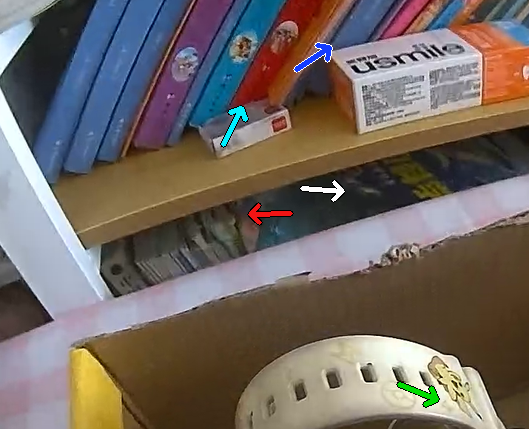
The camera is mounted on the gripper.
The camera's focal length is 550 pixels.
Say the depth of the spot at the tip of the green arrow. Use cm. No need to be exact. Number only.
10
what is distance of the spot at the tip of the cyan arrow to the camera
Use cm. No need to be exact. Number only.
38
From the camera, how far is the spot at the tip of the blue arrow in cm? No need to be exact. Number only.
37
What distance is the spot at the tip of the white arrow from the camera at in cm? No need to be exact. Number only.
44
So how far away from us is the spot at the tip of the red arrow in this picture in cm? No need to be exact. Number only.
42
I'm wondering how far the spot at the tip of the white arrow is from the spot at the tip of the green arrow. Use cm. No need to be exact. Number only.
35
